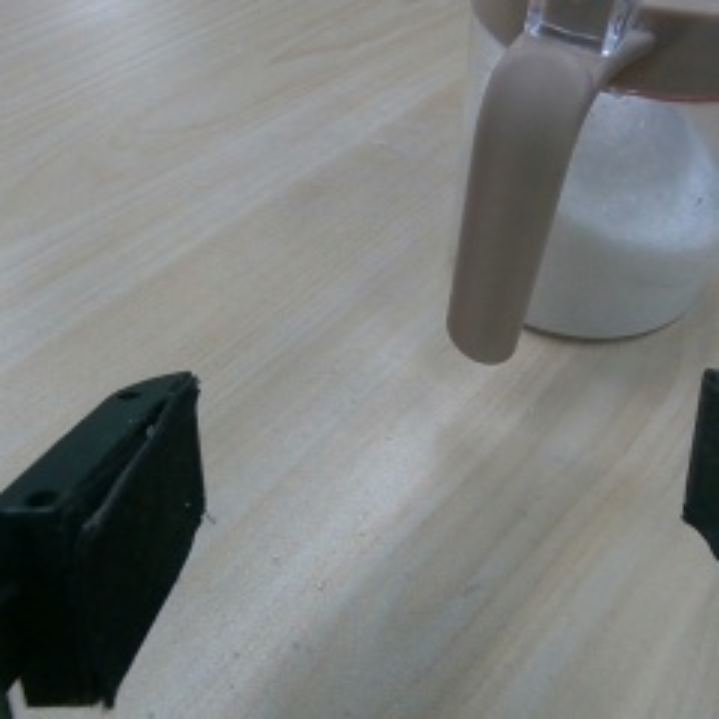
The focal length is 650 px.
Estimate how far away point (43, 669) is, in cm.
6.7
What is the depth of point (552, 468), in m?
0.163
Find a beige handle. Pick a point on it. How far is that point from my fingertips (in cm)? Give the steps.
Where the fingertips would meet: pixel (451, 402), depth ≈ 11.4 cm
Beige handle: pixel (546, 79), depth ≈ 10.8 cm
Forward = object depth - fingertip depth = 10.8 - 11.4 = -0.6 cm
Right of the fingertips ≈ 1.6 cm
Down from the fingertips ≈ -5.4 cm
Distance = √(forward² + right² + down²) = √((-0.6)² + 1.6² + (-5.4)²) = 5.7 cm
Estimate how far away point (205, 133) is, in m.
0.250
